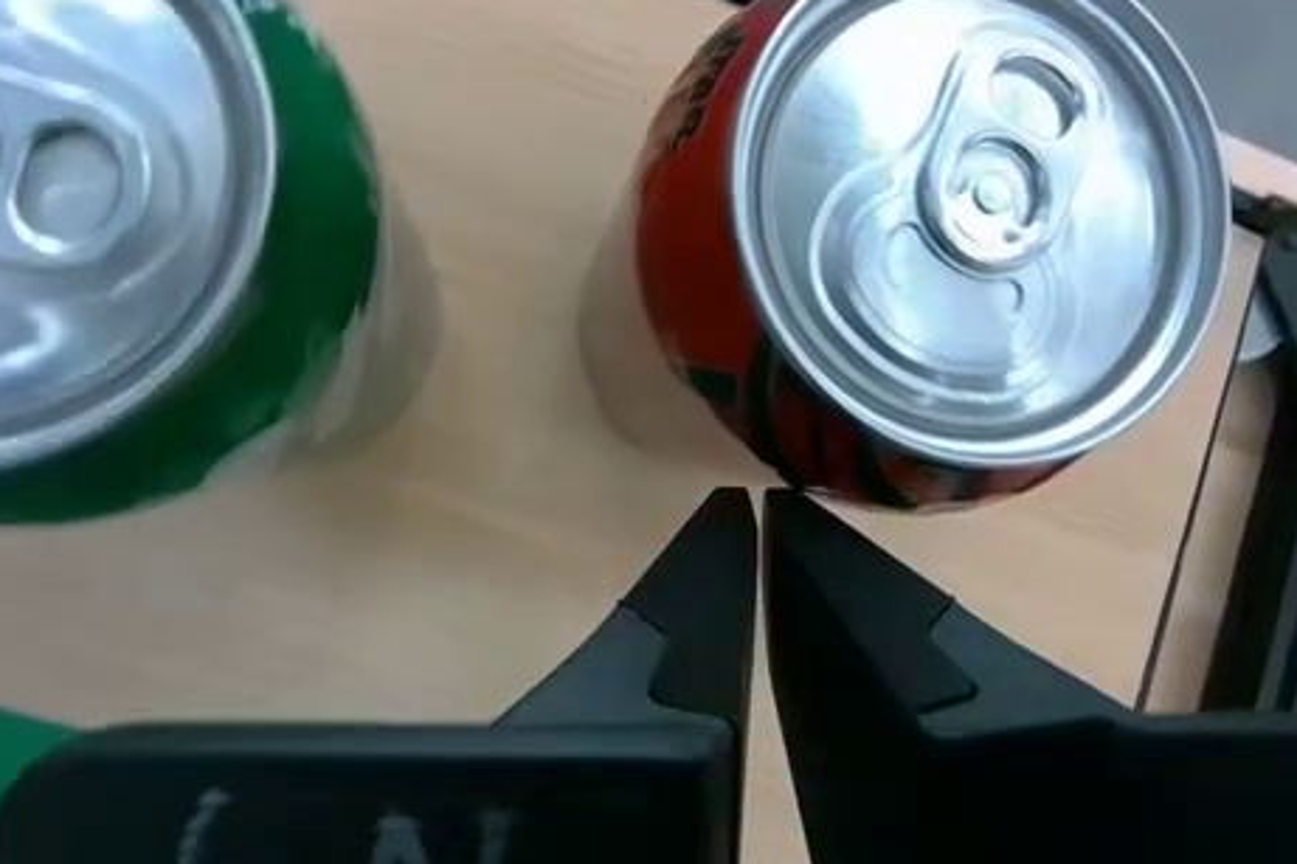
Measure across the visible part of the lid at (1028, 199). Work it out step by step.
Actual span ≈ 5.1 cm
Endpoints: (738, 199), (1228, 199)
Span in the image = 1228 − 738 = 490 px
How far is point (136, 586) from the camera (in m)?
0.19
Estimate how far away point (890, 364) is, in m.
0.09
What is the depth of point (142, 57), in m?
0.08
